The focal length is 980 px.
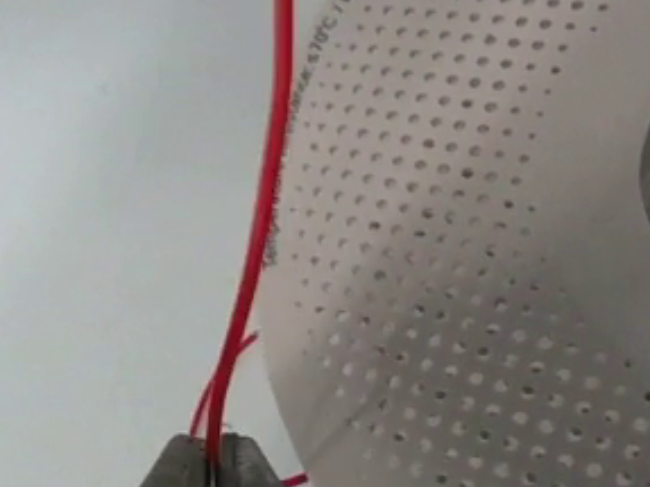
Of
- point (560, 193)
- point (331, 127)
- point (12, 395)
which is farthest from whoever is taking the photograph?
point (12, 395)

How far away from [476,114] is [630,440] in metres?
0.067

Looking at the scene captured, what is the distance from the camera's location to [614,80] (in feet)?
0.607

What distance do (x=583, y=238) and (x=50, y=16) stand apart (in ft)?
0.747

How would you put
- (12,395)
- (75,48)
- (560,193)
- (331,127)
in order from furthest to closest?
1. (75,48)
2. (12,395)
3. (331,127)
4. (560,193)

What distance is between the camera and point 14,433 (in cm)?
27.6

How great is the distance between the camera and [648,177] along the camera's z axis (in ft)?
0.615

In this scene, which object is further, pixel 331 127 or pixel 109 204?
pixel 109 204

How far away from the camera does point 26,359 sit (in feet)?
0.935

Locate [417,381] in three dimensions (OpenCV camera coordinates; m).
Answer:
(0.016, 0.025, 0.173)

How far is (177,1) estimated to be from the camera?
32.0 centimetres

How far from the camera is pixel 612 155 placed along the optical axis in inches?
7.07

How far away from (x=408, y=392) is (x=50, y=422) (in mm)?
140

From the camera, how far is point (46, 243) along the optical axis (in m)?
0.299

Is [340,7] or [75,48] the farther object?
[75,48]

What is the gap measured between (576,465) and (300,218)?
0.070 meters

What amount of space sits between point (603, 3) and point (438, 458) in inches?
3.53

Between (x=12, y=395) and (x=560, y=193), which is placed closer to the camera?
(x=560, y=193)

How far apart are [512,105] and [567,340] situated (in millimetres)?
47

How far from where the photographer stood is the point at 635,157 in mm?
179

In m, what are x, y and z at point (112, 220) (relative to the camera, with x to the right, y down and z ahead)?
(-0.065, -0.007, 0.294)

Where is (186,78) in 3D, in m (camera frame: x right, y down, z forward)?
(-0.044, -0.051, 0.306)

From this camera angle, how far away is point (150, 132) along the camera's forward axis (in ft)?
0.991
